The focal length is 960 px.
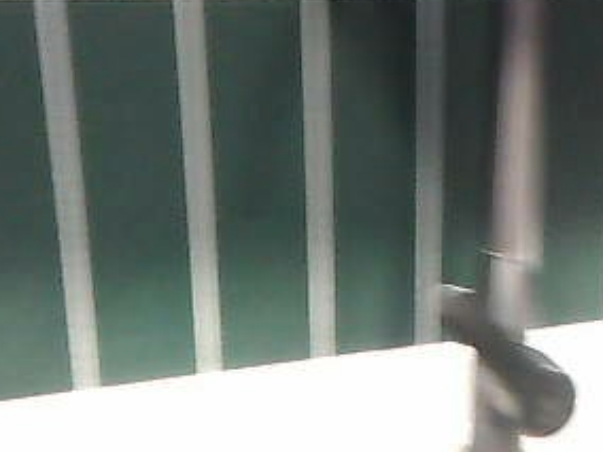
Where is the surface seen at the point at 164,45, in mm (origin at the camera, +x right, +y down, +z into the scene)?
(-79, -104, 561)

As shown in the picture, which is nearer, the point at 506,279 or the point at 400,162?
the point at 506,279

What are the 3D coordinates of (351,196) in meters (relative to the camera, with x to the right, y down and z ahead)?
(0.032, -0.019, 0.618)

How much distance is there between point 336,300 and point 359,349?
0.040m

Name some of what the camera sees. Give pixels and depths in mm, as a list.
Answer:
- faucet [519, 170]: 554 mm

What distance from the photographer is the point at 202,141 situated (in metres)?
0.580

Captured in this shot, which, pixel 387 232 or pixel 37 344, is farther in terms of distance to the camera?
pixel 387 232

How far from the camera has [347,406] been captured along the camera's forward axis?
0.635 m

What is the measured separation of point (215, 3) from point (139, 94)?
0.227 ft

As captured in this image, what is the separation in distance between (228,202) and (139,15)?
121 millimetres

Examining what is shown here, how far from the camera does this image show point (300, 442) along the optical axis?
0.632 m

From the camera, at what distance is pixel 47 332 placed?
57.6cm

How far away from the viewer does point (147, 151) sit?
1.874 feet

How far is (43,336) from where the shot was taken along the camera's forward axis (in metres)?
0.576

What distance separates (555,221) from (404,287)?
0.120 m

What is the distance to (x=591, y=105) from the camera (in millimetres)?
658

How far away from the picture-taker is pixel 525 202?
56.0cm
